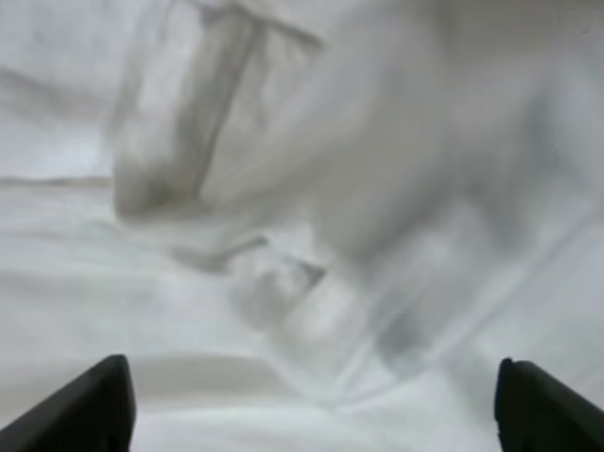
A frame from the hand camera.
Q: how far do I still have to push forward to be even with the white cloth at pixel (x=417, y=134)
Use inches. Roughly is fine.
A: 3 inches
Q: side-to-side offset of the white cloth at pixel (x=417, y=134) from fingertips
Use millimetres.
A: 26 millimetres to the right
